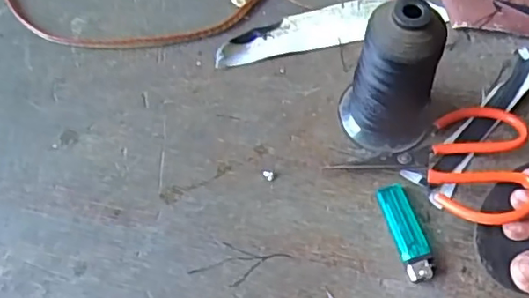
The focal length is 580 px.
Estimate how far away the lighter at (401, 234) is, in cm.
46.7
